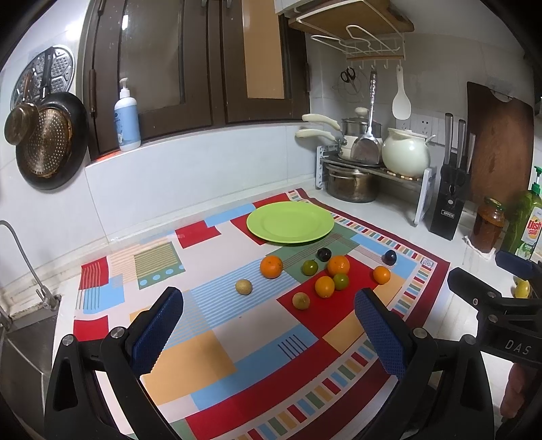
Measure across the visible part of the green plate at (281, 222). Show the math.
Physical size ≈ 21.6 cm
Edges: (246, 222), (333, 222)
Apparent size = 333 - 246 = 87 px
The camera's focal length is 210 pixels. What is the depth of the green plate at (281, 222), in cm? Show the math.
Depth = focal length · physical size / apparent size = 210 · 21.6 / 87 = 52.1 cm
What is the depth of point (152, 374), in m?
0.195
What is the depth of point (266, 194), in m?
0.641
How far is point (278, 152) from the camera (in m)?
0.624
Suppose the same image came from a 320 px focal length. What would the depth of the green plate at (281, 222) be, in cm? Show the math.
Depth = focal length · physical size / apparent size = 320 · 21.6 / 87 = 79.4 cm
